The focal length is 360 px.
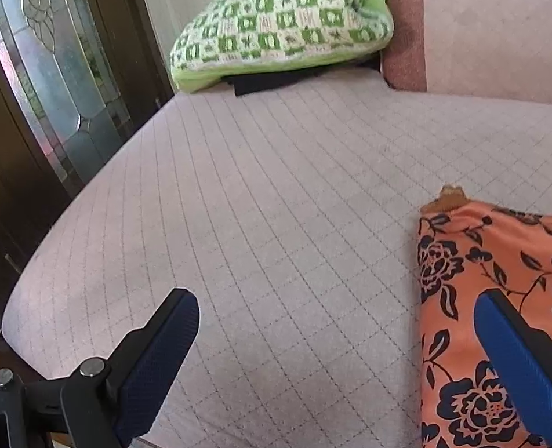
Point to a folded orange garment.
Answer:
[527, 317]

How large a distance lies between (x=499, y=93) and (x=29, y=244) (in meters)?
1.272

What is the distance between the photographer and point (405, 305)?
13.39 inches

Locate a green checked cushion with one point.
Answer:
(283, 21)

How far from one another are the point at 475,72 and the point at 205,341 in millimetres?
699

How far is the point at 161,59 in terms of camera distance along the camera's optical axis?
47.76 inches

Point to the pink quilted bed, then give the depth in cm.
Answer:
(278,212), 48.5 cm

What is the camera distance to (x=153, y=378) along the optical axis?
8.8 centimetres

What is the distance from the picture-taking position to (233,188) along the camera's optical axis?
0.549 m

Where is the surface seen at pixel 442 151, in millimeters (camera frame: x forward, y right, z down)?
(507, 258, -112)

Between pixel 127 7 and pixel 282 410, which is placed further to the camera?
pixel 127 7

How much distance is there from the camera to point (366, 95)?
68.2 cm

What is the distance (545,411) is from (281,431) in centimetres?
27.7

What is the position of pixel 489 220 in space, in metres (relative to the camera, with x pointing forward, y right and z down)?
(0.323, 0.220, 0.000)

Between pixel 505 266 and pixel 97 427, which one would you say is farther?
pixel 505 266

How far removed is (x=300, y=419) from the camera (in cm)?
28.7

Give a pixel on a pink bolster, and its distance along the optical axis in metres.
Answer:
(498,44), 0.558 metres

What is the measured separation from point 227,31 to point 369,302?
2.041ft

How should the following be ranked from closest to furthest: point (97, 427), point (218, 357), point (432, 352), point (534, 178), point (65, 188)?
point (97, 427), point (432, 352), point (218, 357), point (534, 178), point (65, 188)

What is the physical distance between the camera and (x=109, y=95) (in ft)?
3.494

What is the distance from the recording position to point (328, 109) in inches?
25.89
